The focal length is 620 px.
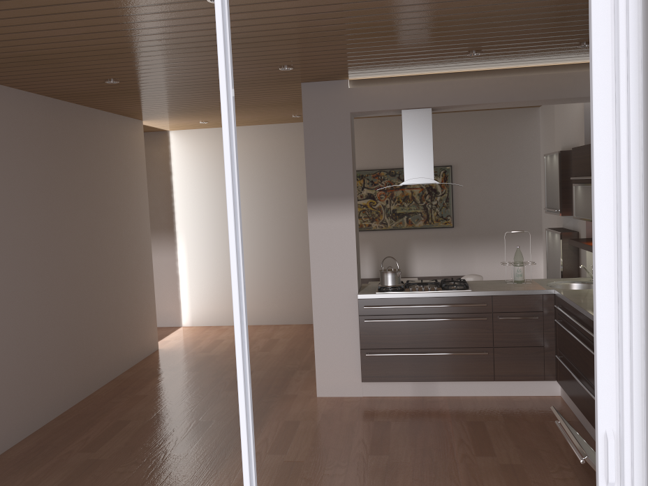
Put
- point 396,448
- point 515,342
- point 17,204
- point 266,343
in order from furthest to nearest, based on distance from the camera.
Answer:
point 266,343
point 515,342
point 17,204
point 396,448

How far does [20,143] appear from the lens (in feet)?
15.9

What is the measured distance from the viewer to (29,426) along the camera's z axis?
484 cm

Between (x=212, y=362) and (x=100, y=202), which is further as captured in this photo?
(x=212, y=362)

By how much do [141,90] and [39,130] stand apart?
898 mm

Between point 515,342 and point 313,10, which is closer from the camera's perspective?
point 313,10

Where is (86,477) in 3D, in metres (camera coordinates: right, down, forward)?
(-1.55, 1.53, 4.05)

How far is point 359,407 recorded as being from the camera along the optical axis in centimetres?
510

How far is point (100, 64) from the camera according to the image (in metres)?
4.11

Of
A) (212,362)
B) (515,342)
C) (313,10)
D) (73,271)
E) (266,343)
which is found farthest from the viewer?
(266,343)

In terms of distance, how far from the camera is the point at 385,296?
5.18m

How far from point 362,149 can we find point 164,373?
377cm

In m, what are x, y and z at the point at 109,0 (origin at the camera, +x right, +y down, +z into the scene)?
(-0.98, -1.10, 2.80)

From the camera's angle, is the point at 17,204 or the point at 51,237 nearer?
the point at 17,204

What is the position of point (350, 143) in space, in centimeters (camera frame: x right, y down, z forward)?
(22, -83, 518)

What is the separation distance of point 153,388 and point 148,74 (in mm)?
2964

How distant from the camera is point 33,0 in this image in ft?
9.00

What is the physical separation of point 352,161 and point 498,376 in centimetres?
216

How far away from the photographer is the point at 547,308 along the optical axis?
5.03 m

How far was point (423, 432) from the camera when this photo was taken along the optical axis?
4.53m

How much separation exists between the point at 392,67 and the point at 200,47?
1585mm

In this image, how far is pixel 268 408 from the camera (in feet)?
17.0

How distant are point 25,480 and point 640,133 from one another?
4.12 metres
